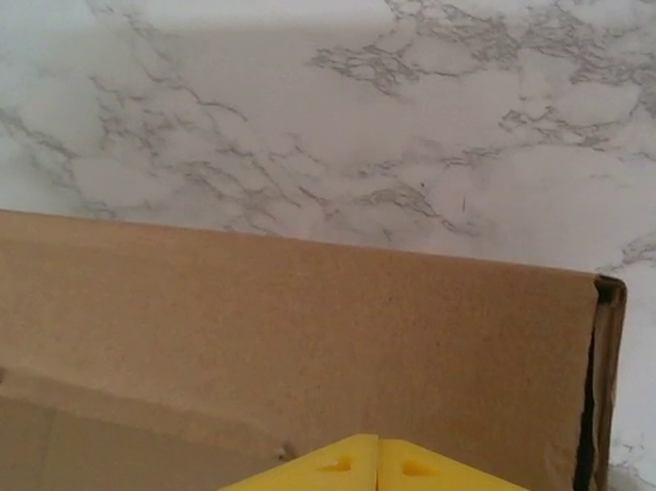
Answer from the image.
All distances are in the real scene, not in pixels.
- straight-line distance pixel column 308, row 347 to pixel column 288, row 14: 267 mm
- straight-line distance pixel column 132, row 435 to pixel column 49, row 140: 199 mm
- straight-line distance pixel column 388, row 366 to pixel column 537, row 351: 30 mm
- farther target (pixel column 49, row 140, pixel column 388, row 366): Pixel column 49, row 140
- pixel column 138, row 205 depth from viewpoint: 344 mm
- nearer the camera, pixel column 308, row 347 or pixel column 132, row 435: Pixel column 308, row 347
- pixel column 288, row 14 observed depth: 334 mm
- pixel column 537, row 351 camera range: 105 mm
